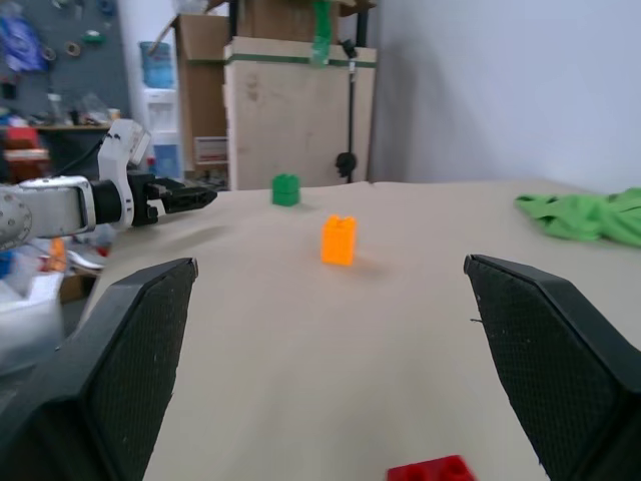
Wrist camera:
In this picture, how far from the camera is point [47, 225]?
Approx. 38.9 centimetres.

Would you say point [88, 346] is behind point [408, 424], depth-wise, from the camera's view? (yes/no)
No.

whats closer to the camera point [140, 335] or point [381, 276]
Point [140, 335].

